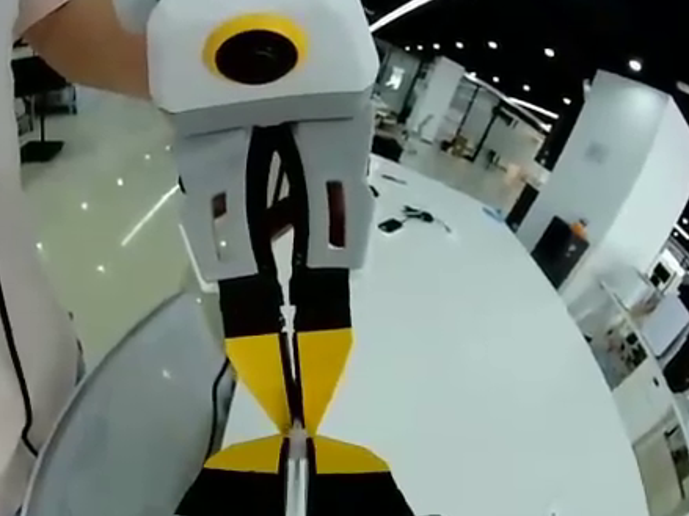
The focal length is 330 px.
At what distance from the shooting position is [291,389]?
121mm

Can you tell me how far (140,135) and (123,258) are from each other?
2.273m

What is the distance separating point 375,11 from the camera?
16.644 ft

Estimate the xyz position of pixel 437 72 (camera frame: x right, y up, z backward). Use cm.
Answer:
(202.8, 379.1, -588.9)

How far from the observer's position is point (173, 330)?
304 mm

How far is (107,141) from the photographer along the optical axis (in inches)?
109.38

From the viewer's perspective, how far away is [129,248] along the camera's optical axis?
70.96 inches

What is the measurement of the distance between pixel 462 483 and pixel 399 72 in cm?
723.3

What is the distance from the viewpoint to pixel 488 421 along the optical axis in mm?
529

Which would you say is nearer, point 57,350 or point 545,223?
point 57,350

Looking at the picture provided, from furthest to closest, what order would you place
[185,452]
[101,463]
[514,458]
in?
1. [514,458]
2. [185,452]
3. [101,463]

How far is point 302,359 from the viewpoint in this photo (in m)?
0.121

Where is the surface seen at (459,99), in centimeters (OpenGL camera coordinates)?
(256.7, 339.8, -628.3)

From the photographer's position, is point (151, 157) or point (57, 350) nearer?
point (57, 350)

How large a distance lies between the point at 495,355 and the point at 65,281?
2.044 m

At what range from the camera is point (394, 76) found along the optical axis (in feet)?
20.437

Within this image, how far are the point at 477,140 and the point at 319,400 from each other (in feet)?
24.641

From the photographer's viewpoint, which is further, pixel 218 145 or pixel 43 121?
pixel 43 121

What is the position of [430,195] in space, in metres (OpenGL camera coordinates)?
(0.403, 0.290, -1.482)

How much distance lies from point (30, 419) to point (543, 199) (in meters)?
3.654

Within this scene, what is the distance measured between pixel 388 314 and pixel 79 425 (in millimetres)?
571

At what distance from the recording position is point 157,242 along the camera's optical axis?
77.06 inches

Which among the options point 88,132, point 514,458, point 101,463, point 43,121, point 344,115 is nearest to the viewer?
point 344,115
